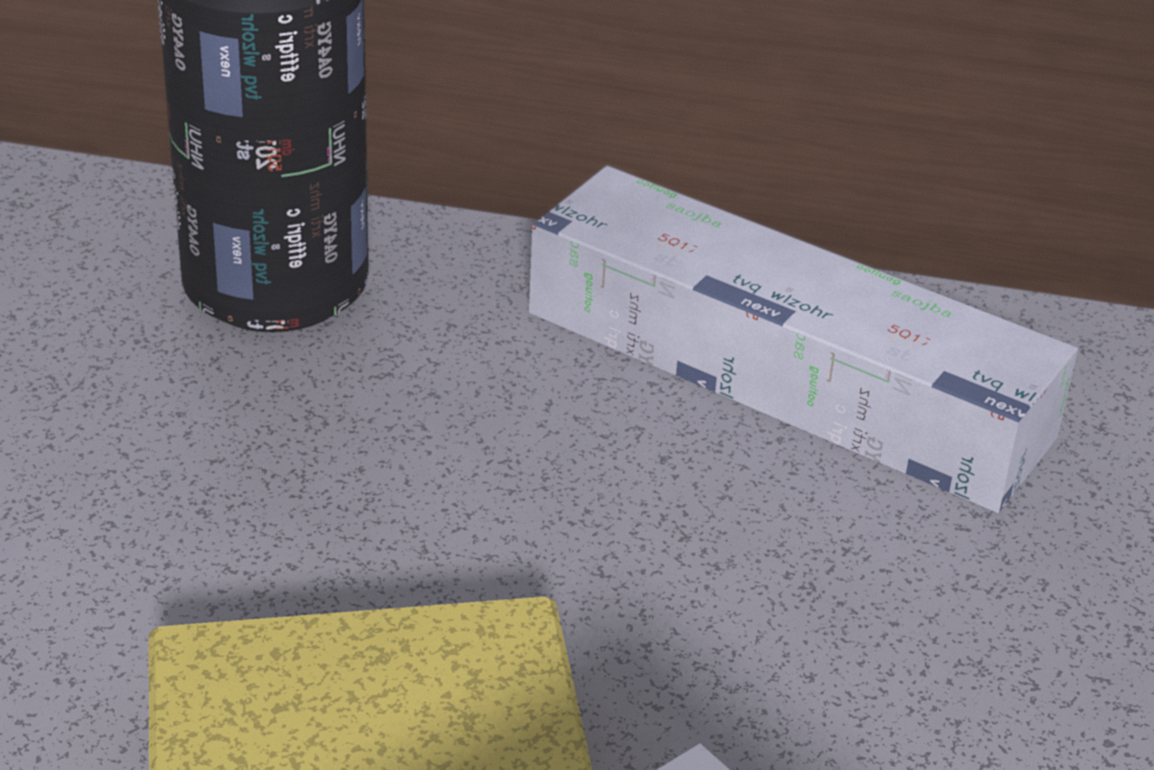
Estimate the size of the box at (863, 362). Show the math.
Actual span ≈ 18.9 cm
Edges: (532, 234), (1056, 437)
Span in pixels = √((1056 - 532)² + (437 - 234)²) = 562 px
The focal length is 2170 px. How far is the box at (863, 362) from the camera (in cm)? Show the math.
Distance = focal length × actual span / span in pixels = 2170 × 18.9 / 562 = 73.0 cm
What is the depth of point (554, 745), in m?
0.561
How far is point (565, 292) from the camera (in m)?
0.751
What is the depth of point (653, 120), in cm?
228.2
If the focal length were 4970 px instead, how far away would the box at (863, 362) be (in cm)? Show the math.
Distance = focal length × actual span / span in pixels = 4970 × 18.9 / 562 = 167.1 cm
